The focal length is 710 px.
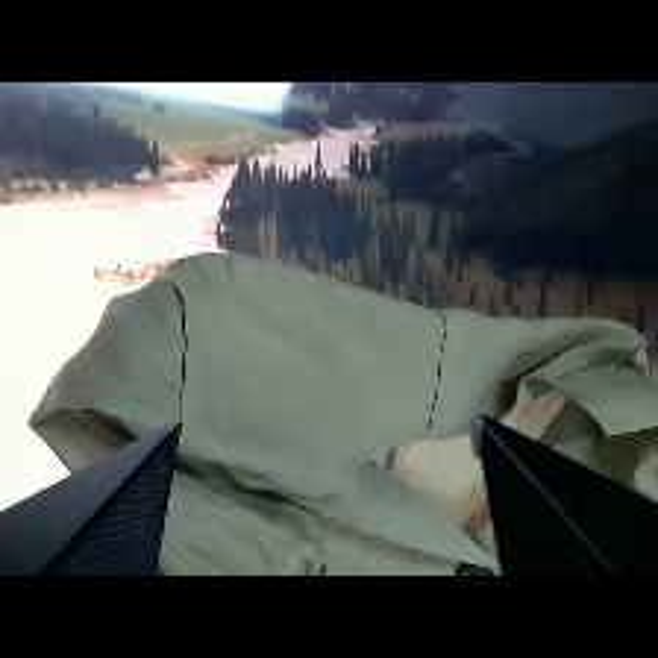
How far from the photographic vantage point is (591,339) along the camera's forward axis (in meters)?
0.513

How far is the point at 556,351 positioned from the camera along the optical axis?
0.506 metres

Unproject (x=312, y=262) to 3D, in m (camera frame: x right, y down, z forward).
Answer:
(0.003, -0.045, 0.415)

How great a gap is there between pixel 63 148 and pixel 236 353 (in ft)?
0.436

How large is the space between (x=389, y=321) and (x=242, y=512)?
0.146 metres

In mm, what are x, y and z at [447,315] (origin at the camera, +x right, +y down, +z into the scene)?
(92, -16, 460)

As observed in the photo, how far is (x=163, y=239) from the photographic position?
0.365m

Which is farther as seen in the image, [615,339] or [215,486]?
[615,339]

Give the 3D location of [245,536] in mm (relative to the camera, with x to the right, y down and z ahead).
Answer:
(-33, 104, 372)

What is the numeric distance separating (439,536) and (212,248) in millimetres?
227

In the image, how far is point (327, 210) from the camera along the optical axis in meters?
0.417

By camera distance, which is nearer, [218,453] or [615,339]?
[218,453]

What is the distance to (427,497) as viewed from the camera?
46.6 centimetres

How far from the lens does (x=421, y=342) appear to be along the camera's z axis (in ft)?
1.465

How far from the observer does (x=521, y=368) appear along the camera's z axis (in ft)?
1.619

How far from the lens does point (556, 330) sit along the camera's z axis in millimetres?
505

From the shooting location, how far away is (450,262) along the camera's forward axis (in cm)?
47.8

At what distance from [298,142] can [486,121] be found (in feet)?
0.490

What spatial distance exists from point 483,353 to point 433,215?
0.323 feet

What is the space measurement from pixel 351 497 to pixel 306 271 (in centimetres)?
13.6

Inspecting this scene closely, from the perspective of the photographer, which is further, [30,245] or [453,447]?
[453,447]
